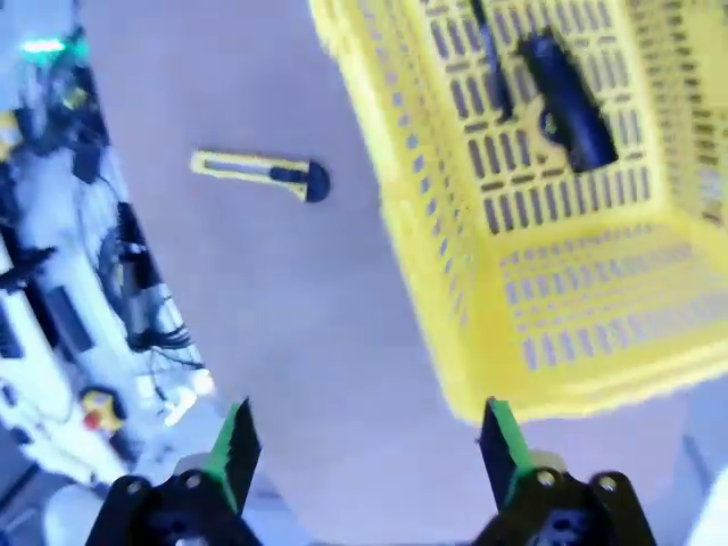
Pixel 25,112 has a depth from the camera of 51.8 centimetres.
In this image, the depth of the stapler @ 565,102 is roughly 24.4 centimetres.
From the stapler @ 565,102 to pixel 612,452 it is 43.1 centimetres.
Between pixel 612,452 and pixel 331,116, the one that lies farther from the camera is pixel 612,452.
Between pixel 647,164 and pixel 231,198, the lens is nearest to pixel 647,164.
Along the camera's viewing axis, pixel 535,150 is 31.9 centimetres out.
